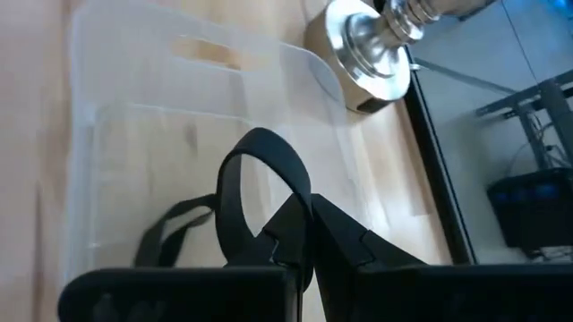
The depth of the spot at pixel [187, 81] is 219 mm.
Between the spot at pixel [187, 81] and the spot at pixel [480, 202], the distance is 2456 mm.
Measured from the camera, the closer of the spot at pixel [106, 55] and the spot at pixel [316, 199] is the spot at pixel [316, 199].
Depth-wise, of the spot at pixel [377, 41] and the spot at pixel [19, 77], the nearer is the spot at pixel [19, 77].
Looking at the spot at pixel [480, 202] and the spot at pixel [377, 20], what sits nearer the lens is the spot at pixel [377, 20].
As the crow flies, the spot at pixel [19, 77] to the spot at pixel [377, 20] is 282 mm.
